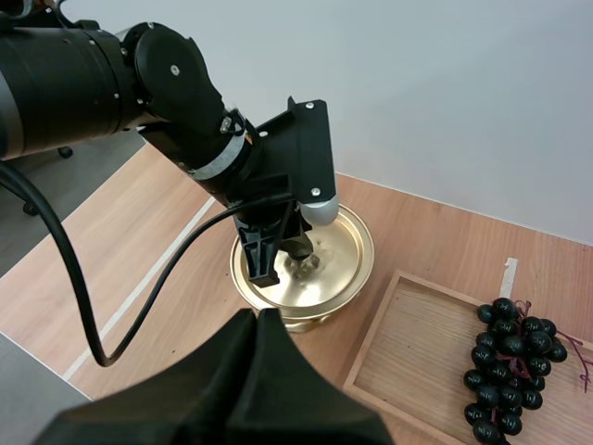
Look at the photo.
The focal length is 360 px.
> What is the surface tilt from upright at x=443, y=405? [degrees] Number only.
89
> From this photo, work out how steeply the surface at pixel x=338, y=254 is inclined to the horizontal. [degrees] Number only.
3
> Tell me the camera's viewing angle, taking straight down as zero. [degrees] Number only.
38
